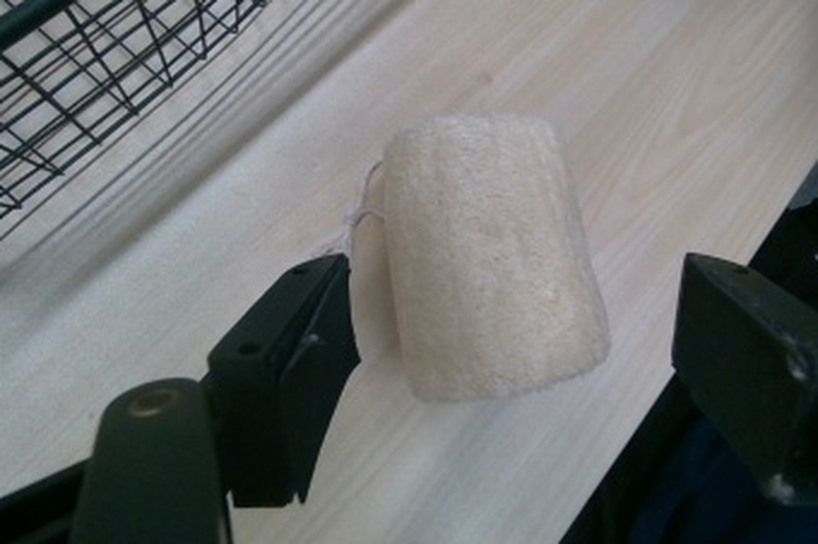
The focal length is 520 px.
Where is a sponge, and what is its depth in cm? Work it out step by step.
Position in the image: (492, 265)
Edges: (468, 115), (514, 396)
Size in pixels = √((514 − 468)² + (396 − 115)²) = 285 px
Physical size ≈ 7.5 cm
Depth = focal length × physical size / size in pixels = 520 × 7.5 / 285 = 13.7 cm
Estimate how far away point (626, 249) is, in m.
0.225
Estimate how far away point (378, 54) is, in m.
0.187
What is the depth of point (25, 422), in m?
0.145
